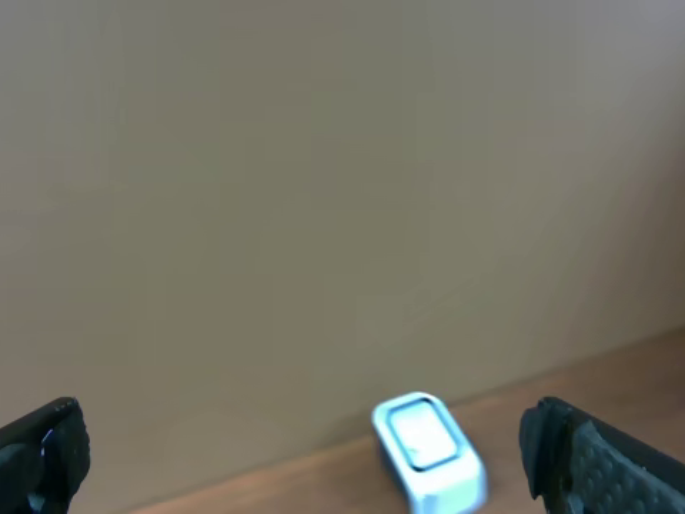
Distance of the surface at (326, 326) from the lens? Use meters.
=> The depth is 0.551 m.
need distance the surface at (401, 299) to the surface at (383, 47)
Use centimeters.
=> Around 28.7 cm.
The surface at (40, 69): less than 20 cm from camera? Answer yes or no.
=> no
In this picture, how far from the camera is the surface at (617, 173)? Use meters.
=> I'd estimate 0.639 m.
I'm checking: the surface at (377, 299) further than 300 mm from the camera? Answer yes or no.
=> yes
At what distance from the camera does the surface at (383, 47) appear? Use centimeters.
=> It's about 46.1 cm away.
